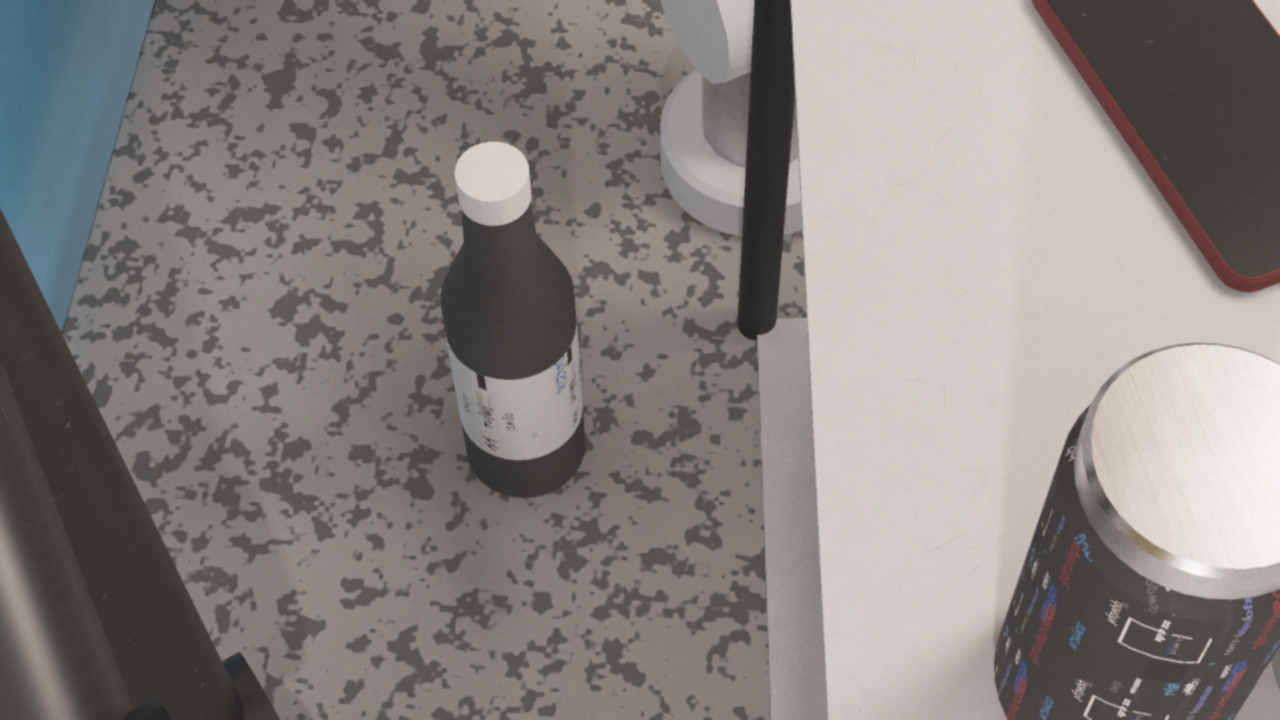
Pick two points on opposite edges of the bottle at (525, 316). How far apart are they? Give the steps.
True size ≈ 5.8 cm
Edge pixels: (445, 330), (575, 309)
Size in pixels = sqrt((575 - 445)^2 + (330 - 309)^2) = 132 px
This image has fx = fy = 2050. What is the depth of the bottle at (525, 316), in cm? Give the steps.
Depth = focal length * true size / size in pixels = 2050 * 5.8 / 132 = 90.1 cm
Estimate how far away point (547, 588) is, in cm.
99.2
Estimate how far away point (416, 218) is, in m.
1.11
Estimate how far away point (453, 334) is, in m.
0.91
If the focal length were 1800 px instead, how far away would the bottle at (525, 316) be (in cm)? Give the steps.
Depth = focal length * true size / size in pixels = 1800 * 5.8 / 132 = 79.1 cm
